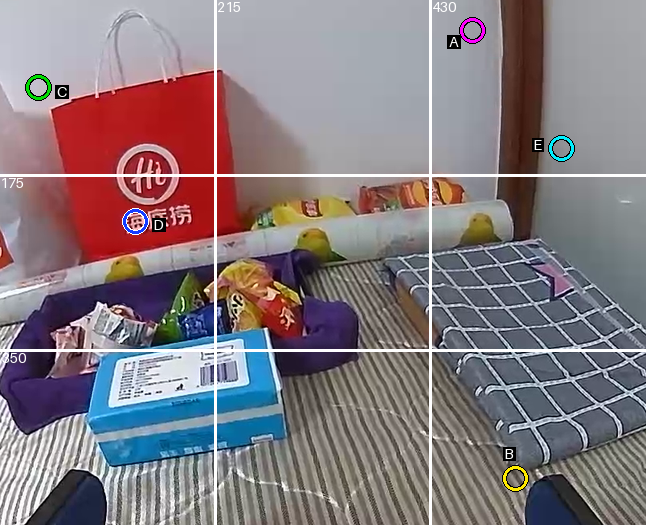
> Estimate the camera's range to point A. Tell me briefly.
Somewhere near 72.6 cm.
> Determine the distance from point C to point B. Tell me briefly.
Just about 77.2 cm.
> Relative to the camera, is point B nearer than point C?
yes
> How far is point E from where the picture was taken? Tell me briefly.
Close to 71.4 cm.
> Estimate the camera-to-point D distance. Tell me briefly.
64.3 cm, roughly.
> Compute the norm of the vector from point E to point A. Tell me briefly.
I'd say 23.8 cm.
